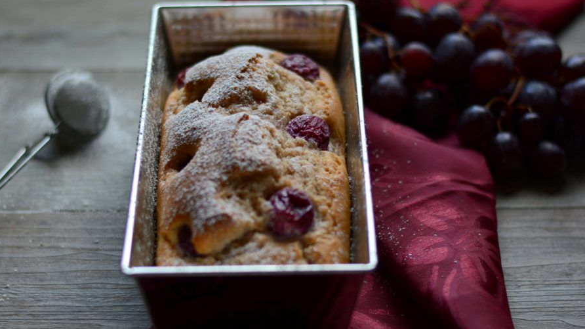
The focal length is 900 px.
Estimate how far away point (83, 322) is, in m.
0.472
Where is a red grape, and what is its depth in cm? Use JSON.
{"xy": [453, 58], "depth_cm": 51.9}
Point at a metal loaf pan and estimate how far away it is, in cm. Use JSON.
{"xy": [247, 285], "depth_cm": 40.0}
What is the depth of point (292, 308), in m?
0.412
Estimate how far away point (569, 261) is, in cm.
48.9
